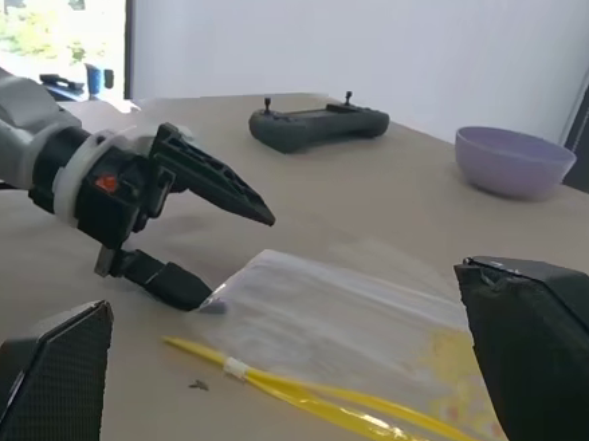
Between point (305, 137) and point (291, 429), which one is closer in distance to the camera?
point (291, 429)

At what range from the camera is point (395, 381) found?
29.5cm

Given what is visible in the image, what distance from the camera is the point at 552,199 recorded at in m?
0.64

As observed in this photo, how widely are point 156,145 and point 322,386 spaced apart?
0.17 metres

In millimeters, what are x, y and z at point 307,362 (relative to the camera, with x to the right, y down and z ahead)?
(7, 80, 295)

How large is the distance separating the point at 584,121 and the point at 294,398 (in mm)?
1036

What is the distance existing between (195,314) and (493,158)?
1.312 ft

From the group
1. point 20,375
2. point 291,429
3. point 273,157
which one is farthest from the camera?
point 273,157

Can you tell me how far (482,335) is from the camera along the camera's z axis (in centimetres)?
9.5

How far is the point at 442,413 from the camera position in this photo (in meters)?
0.28

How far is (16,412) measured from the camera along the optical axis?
6.1 centimetres

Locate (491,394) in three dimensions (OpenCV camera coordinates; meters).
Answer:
(0.033, 0.030, 0.092)

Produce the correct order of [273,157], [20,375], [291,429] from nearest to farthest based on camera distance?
[20,375], [291,429], [273,157]

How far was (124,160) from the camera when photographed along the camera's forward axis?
0.30 metres

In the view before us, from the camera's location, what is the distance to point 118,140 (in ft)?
0.99

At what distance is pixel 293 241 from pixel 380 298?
84mm

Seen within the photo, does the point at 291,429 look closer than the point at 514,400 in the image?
No

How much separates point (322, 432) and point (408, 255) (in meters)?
0.21

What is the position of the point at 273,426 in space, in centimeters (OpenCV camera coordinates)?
(-1.0, 9.8, 24.6)

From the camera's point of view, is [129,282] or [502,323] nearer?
[502,323]

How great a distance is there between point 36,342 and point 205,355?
0.21 meters

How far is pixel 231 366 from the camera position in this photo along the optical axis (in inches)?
10.90

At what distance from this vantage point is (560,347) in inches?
2.85
